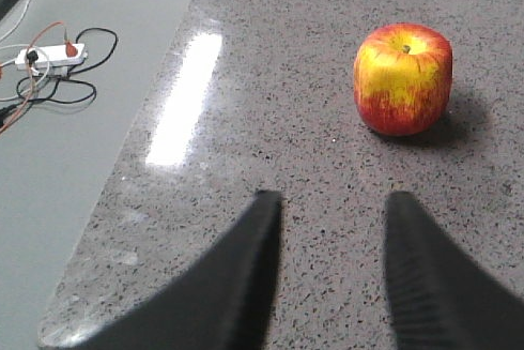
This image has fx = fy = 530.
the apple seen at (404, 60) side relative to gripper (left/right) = right
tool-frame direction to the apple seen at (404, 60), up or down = down
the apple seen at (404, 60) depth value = 13.1 inches
